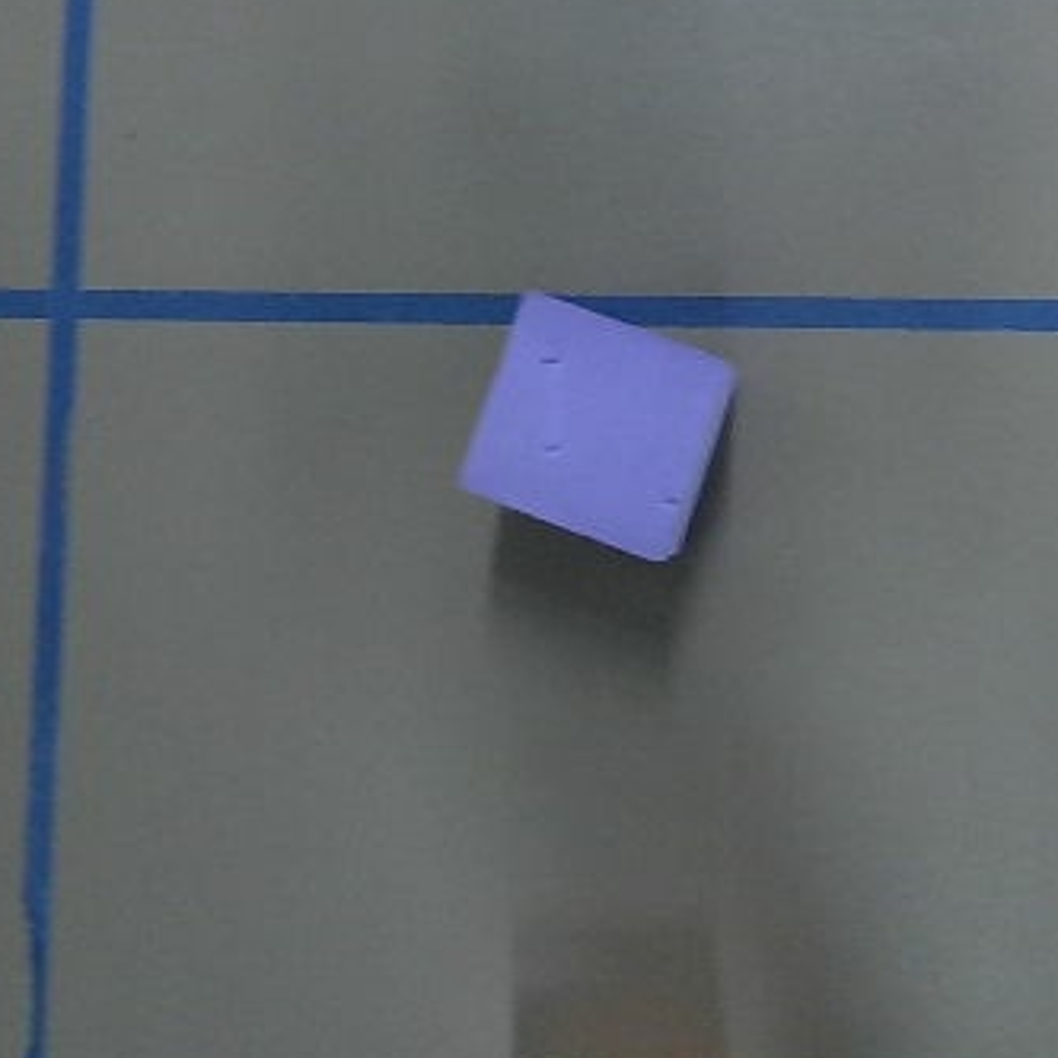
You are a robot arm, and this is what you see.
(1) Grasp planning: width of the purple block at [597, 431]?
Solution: approx. 64 mm
